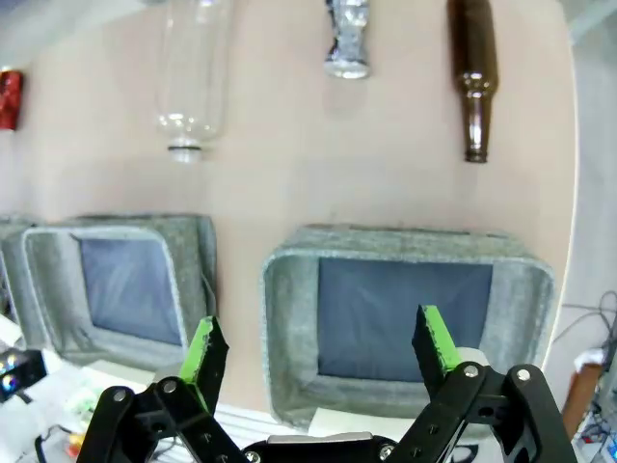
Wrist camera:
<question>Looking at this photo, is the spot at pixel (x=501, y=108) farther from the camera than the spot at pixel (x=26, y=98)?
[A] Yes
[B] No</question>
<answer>[B] No</answer>
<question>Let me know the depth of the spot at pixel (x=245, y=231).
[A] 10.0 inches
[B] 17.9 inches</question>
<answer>[B] 17.9 inches</answer>
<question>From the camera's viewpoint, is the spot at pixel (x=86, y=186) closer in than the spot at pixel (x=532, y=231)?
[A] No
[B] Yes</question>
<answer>[A] No</answer>
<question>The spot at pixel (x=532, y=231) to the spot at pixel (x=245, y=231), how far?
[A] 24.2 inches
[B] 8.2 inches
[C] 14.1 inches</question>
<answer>[C] 14.1 inches</answer>
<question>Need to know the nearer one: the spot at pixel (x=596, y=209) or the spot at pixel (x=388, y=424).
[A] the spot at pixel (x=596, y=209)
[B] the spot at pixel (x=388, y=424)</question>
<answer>[B] the spot at pixel (x=388, y=424)</answer>
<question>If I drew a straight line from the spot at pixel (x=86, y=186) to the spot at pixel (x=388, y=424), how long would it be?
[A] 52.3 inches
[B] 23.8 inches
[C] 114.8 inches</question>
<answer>[B] 23.8 inches</answer>
